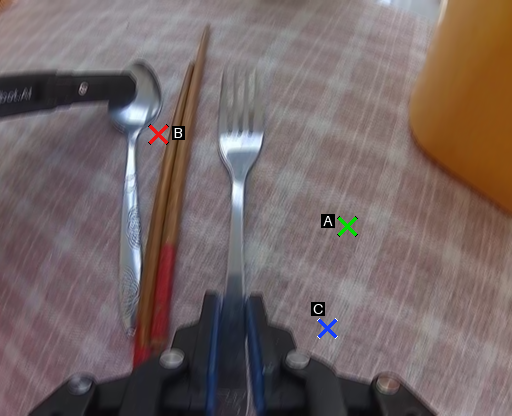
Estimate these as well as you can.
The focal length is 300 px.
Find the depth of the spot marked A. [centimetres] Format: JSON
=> {"estimate_cm": 13.9}
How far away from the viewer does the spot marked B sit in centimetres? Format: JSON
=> {"estimate_cm": 16.3}
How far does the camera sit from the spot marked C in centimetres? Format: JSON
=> {"estimate_cm": 12.1}
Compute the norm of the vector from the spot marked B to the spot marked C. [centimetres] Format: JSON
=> {"estimate_cm": 13.7}
